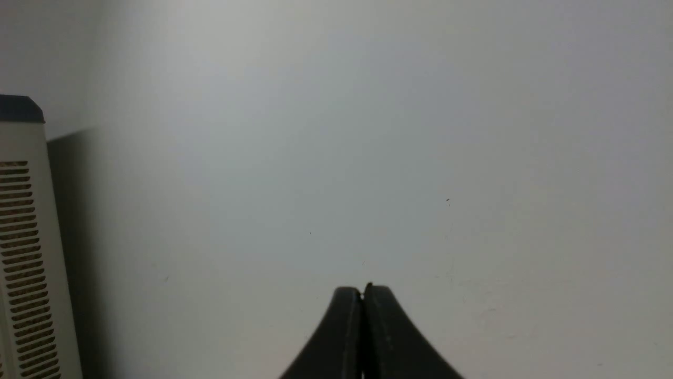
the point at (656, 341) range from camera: 58 cm
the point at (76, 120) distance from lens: 121 cm
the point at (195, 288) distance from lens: 104 cm
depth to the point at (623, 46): 56 cm
